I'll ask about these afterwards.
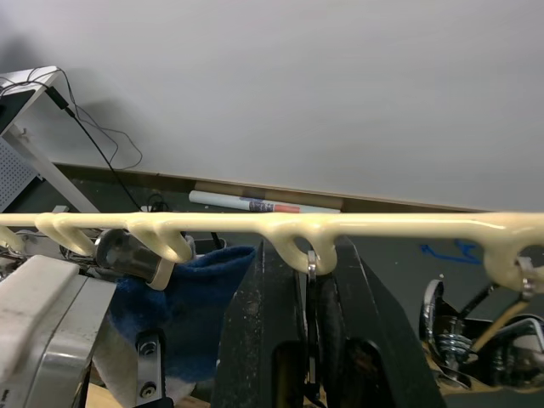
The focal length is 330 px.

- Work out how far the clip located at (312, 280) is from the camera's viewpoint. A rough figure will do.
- Approximately 7 cm.
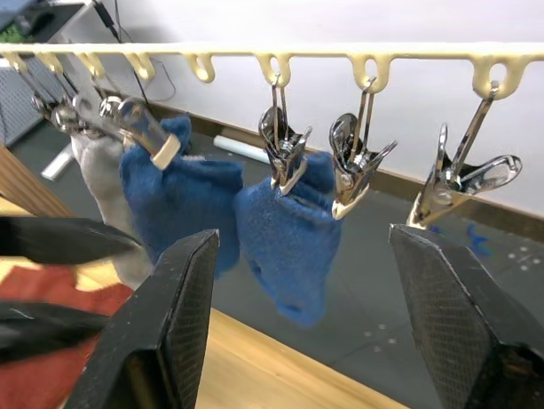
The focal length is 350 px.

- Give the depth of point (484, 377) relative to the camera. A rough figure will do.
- Approximately 6 cm.
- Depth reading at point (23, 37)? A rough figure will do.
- Approximately 89 cm.
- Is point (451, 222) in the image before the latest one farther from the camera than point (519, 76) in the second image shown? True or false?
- False.
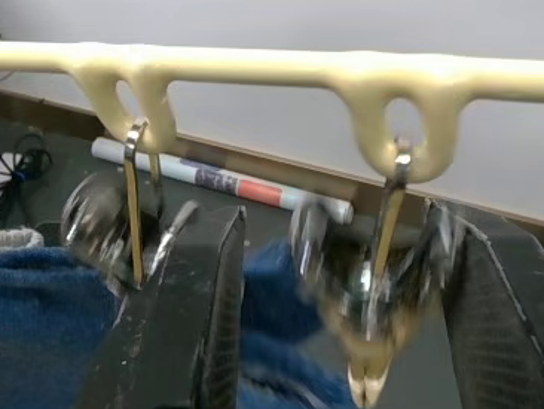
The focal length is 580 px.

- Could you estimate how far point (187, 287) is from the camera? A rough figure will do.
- Approximately 7 cm.
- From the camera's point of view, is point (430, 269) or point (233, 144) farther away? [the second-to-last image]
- Point (233, 144).
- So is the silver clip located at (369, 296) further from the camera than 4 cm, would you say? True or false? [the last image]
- True.
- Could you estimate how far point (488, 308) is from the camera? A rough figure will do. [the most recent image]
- Approximately 8 cm.
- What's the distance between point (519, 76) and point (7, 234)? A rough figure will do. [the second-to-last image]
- Approximately 22 cm.
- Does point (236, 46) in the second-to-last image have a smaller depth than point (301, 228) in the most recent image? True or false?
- False.
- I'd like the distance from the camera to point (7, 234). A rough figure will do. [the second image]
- Approximately 16 cm.
